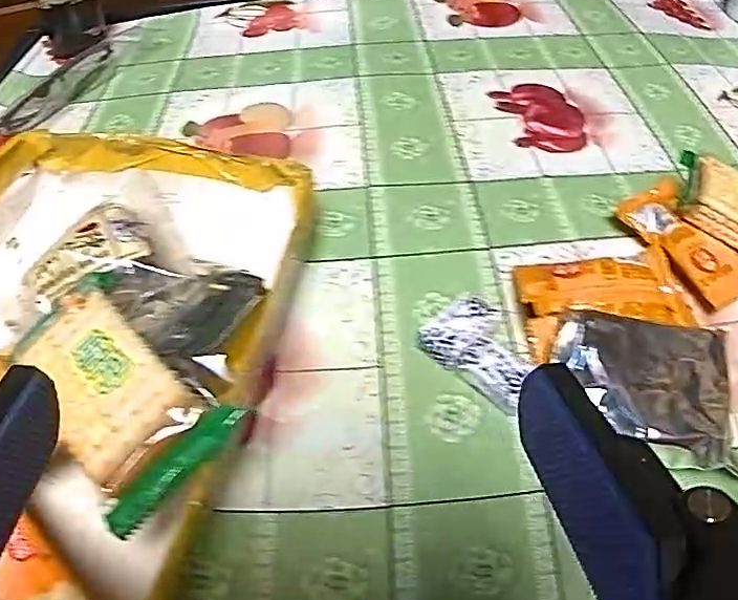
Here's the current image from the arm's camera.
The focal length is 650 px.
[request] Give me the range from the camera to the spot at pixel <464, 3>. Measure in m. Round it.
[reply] 0.55 m.
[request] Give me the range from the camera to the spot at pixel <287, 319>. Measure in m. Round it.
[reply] 0.31 m.
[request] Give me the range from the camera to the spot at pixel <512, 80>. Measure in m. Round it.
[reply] 0.45 m.
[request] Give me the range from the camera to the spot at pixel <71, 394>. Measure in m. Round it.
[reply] 0.22 m.
